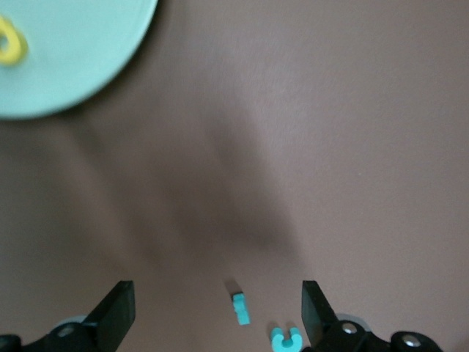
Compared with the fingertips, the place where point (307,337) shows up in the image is lower.
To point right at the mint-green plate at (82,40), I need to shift 9.0 cm to the left and 15.0 cm up.
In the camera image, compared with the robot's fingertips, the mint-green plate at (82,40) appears higher.
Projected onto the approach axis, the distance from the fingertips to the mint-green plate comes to 3.2 cm.
